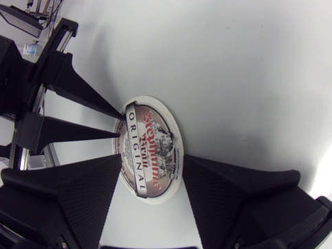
Prompt: What's farther from the viewpoint: the coaster at pixel 145,141 or point 262,169?
Response: The coaster at pixel 145,141

Prompt: what's the real distance point 95,171 to the coaster at pixel 145,141
Response: 0.060 m

Prompt: In this photo, does point 133,107 lie less than 0.09 m from the point the shot was taken from?
Response: No

Prompt: Give me the depth of point 184,77.
Response: 0.111 m

Prompt: Give the 3D distance separating point 262,169 and point 210,136.
Response: 0.042 m

Prompt: Is point 95,171 nearer to the point the photo was taken from than point 173,195?
Response: Yes

Prompt: Give the depth of point 210,136 relative to the camera.
Response: 0.102 m

